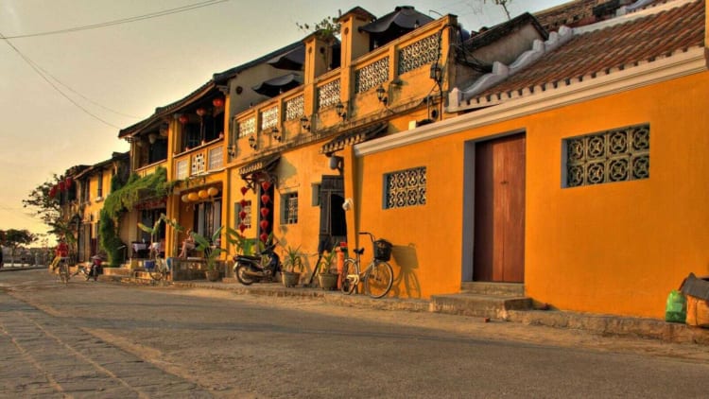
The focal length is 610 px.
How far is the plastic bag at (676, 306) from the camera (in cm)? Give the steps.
Edge pixels: (675, 290), (675, 322)
Real size ≈ 36.6 cm
Size in pixels = 322 - 290 = 32 px
Distance = focal length * real size / size in pixels = 610 * 36.6 / 32 = 697.7 cm
